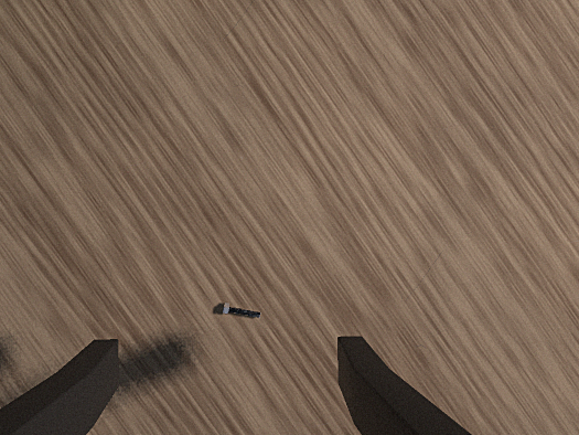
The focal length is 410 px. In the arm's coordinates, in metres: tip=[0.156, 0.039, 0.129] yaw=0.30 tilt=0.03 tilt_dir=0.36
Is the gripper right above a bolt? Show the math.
Bolt: pixel (239, 311)
Spot straight below the gripper: (232, 307)
Error right in the image ≈ 0.003 m
Error up in the image ≈ -0.001 m
Image right, in the arm's axes = (cos(yaw), sin(yaw)) = (cos(0.30), sin(0.30)) = (0.955, 0.296)
Image up, in the arm's axes = (-sin(yaw), cos(yaw)) = (-0.296, 0.955)
Move = error right × image right + error up × image up = 0.003 × (0.955, 0.296) + (-0.001) × (-0.296, 0.955) = (0.003, 0.000) m
Target = tip + move = (0.156, 0.039) + (0.003, 0.000) = (0.159, 0.039) m
Length of the move = √(0.003² + 0.000²) = 0.003 m
Lined up (within 0.02 m)? 0.003 < 0.02, so yes
